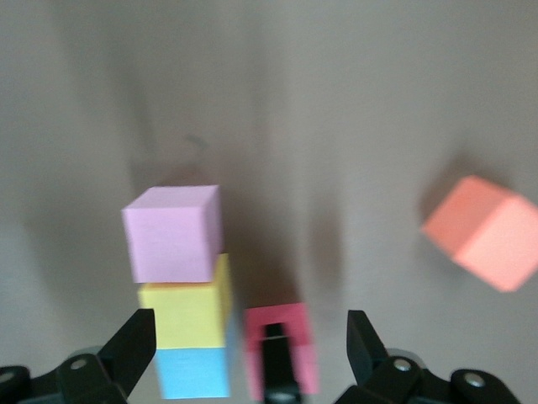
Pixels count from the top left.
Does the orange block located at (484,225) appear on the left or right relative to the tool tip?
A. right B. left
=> A
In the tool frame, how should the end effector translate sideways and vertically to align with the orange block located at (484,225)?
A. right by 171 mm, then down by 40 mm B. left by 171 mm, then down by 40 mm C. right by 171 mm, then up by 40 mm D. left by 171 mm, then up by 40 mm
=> C
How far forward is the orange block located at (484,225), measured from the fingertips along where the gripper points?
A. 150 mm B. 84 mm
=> B
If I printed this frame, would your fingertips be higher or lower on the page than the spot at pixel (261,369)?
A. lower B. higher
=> B
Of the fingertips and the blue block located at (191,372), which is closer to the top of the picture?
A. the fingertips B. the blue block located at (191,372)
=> A
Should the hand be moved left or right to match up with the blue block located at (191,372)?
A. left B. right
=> A
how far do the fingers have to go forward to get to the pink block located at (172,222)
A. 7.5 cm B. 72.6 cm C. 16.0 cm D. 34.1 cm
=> A
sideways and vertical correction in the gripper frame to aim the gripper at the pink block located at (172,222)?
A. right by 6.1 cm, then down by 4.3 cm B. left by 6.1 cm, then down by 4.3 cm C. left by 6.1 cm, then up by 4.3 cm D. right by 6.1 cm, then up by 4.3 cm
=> C
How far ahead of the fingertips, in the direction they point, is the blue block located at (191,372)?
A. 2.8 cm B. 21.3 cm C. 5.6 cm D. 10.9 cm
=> D
